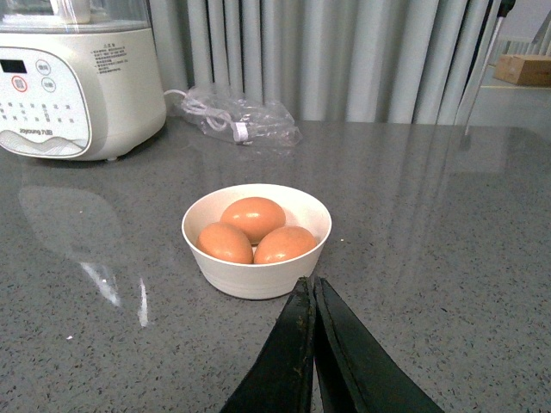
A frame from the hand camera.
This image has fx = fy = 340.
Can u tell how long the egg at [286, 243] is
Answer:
That's around 4.7 centimeters.
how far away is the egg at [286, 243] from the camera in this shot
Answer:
About 25.3 centimeters.
